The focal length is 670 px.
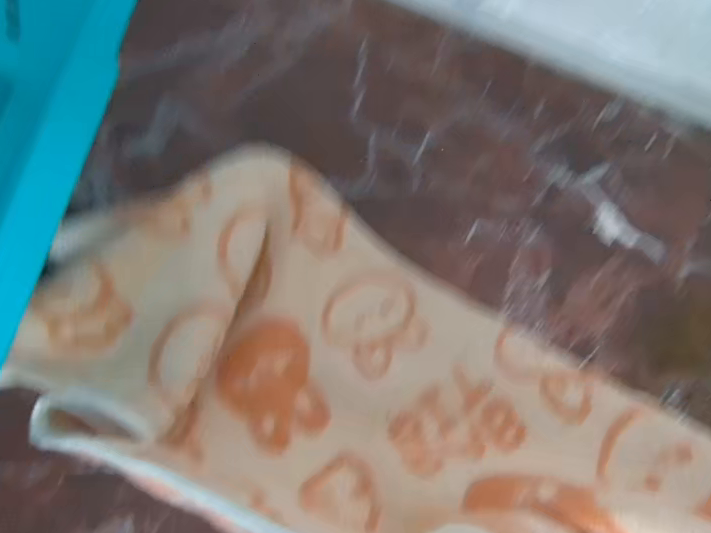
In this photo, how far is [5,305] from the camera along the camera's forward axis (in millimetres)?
246

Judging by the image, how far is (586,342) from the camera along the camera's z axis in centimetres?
44.0

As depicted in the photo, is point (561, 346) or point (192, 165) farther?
point (561, 346)

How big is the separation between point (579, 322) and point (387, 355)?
17.3 centimetres

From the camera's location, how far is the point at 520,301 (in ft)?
1.411

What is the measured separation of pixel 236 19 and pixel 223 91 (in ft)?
0.143

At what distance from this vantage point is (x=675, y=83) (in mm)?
525

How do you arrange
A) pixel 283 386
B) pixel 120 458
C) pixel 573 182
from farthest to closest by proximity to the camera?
pixel 573 182 → pixel 283 386 → pixel 120 458

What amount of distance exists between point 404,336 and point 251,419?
82 millimetres

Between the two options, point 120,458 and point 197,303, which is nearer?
point 120,458

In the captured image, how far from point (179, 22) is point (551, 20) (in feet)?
0.891

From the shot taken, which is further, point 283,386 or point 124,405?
point 283,386

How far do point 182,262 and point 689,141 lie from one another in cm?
40.0

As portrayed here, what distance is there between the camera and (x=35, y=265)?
25.1cm

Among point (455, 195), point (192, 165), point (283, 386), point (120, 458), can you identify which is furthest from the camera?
point (455, 195)

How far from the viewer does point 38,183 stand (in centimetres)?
25.6

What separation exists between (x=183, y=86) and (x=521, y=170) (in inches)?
8.54

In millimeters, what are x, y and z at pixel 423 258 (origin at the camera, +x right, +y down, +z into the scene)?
(45, -4, 415)

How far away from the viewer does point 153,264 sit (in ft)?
1.089

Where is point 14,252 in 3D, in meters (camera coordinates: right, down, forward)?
(-0.112, -0.004, 0.250)

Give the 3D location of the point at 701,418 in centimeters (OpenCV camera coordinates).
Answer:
(25.5, 10.5, 46.0)

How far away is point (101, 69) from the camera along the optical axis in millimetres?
271

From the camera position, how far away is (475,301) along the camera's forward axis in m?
0.420
